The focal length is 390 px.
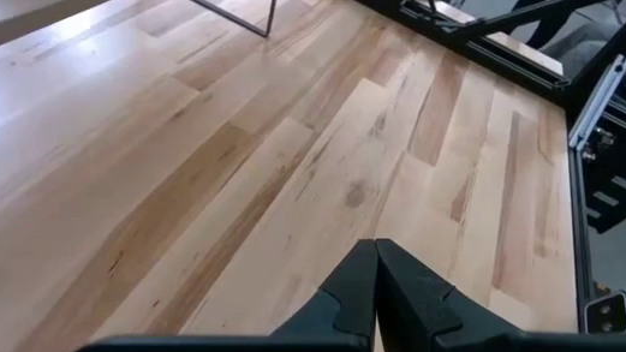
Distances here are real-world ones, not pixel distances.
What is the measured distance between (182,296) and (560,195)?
1.507ft

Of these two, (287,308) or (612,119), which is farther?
(612,119)

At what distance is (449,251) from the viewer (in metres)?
0.371

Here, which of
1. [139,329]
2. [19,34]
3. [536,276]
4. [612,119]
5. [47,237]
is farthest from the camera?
[612,119]

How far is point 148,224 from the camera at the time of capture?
12.35 inches

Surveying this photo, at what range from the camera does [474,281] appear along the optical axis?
355mm

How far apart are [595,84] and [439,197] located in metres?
0.391

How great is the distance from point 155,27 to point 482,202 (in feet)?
1.422

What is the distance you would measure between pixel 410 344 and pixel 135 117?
1.224 feet

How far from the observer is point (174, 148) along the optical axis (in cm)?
36.9

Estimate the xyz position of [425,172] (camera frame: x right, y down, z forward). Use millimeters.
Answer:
(130, -4, 438)

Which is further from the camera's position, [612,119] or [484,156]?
[612,119]

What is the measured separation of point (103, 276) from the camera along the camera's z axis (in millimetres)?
280

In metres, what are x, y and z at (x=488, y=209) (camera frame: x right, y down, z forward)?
(0.199, 0.038, 0.424)

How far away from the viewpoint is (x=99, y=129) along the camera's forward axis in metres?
0.362

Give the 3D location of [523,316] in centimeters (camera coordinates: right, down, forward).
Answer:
(19.6, 13.1, 34.3)

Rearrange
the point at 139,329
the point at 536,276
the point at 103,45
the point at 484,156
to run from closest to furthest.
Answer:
the point at 139,329, the point at 536,276, the point at 103,45, the point at 484,156

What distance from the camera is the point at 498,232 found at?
0.404 m

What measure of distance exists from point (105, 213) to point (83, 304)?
73mm

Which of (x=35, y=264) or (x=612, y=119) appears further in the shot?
(x=612, y=119)

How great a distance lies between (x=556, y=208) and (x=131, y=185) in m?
0.470

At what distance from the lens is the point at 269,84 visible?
1.525 feet

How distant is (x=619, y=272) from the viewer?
5.535 feet
